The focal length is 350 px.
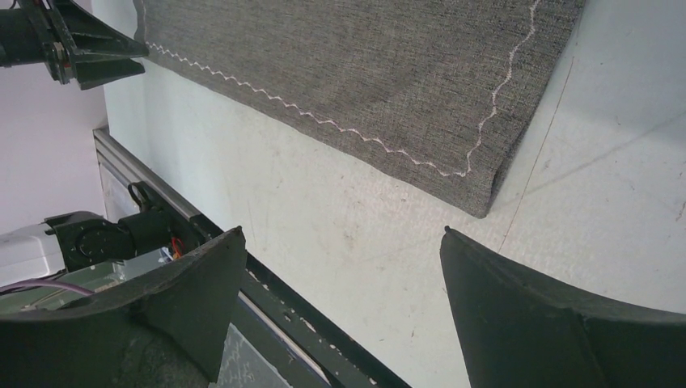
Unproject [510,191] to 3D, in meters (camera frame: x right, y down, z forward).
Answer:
(0.101, -0.002, 0.213)

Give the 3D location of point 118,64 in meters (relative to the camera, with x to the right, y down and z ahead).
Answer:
(-0.304, -0.174, 0.461)

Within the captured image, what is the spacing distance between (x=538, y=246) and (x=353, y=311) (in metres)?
0.18

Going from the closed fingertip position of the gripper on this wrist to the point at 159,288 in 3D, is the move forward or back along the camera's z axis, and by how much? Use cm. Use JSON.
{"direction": "back", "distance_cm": 6.8}

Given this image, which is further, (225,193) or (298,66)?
(225,193)

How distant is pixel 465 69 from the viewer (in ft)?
0.69

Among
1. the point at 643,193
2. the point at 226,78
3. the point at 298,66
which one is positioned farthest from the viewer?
the point at 226,78

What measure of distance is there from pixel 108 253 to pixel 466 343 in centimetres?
50.4

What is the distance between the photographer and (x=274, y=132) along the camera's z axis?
1.118 feet

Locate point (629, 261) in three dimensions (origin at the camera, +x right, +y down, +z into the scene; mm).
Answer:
(151, 36, 183)

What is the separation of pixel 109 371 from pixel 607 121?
218 millimetres

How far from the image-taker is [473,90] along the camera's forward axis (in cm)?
21.0

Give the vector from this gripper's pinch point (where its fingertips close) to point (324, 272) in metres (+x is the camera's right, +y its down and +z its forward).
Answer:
(-0.020, 0.062, 0.200)

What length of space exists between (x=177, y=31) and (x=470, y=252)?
0.42 meters

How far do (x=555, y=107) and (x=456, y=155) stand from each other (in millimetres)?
62

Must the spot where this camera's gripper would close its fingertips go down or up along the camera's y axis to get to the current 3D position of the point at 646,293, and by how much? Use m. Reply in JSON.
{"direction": "down", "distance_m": 0.036}

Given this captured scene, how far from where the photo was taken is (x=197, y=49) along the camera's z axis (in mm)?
380

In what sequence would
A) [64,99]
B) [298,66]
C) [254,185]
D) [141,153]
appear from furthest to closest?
[64,99] > [141,153] > [254,185] > [298,66]

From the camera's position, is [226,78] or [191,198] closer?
[226,78]

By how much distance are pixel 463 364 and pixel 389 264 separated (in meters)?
0.10

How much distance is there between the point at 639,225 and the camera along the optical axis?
17.6 centimetres

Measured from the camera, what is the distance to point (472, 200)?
0.23m

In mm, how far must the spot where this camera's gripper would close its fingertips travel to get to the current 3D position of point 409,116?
123

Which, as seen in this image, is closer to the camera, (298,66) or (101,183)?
(298,66)

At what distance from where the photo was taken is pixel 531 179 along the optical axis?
0.668ft

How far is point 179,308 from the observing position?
8.8 cm

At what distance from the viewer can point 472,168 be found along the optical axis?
22.3 centimetres
